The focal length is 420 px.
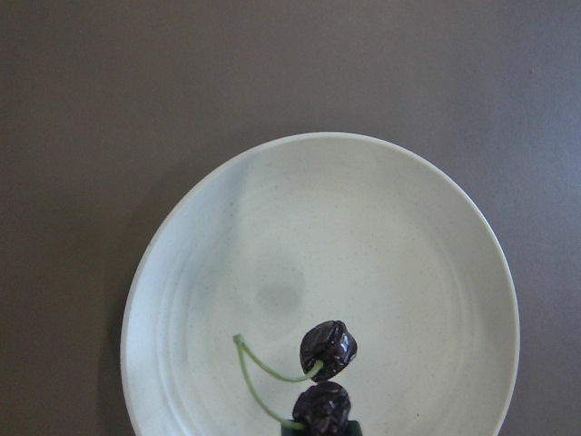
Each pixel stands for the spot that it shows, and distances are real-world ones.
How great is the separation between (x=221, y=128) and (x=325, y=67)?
0.232 ft

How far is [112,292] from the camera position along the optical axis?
0.21m

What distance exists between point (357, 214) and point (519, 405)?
6.04 inches

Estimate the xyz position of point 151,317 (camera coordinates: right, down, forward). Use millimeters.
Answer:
(-66, 46, 200)

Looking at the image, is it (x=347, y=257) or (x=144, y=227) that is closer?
(x=144, y=227)

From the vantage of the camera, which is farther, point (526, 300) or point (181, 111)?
point (526, 300)

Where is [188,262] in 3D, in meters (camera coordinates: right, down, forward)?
(-0.052, 0.021, 0.212)

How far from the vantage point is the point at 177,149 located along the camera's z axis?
222mm

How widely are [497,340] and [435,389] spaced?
1.74 inches

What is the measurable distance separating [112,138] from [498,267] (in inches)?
8.45

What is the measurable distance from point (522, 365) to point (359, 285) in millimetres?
117

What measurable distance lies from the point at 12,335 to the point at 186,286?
8.2 cm

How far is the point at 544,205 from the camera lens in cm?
26.8

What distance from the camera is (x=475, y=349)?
0.24 meters

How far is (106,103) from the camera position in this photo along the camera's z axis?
215mm

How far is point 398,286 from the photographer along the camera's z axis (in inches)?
9.44

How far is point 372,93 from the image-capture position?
0.25 meters

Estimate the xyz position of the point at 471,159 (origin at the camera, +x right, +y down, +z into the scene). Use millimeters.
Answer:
(111, -37, 259)

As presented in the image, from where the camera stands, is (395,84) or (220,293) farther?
(395,84)

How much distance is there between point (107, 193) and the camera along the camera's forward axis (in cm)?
21.2

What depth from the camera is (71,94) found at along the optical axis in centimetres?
21.1
